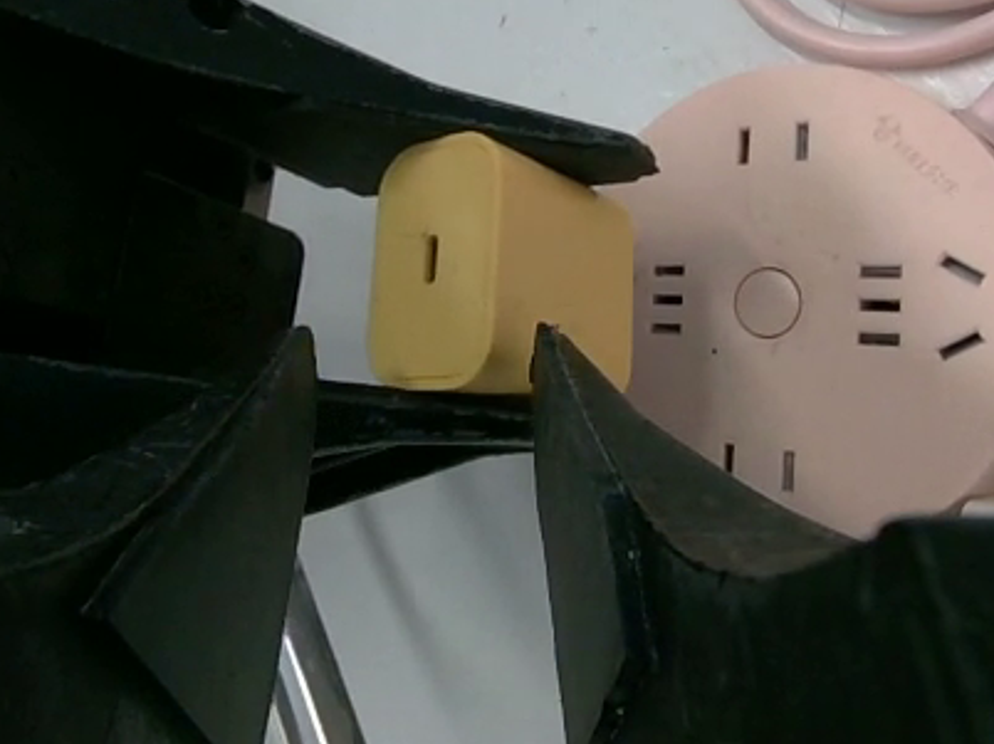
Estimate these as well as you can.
- In terms of the image's left and right, which way does the socket near (861, 310) go to reach the small yellow adapter near (493, 245)?
- Left.
- Picture the gripper moving 1 cm forward the way it points: would its fingertips end up past the socket near (861, 310)? Answer yes or no.
- No.
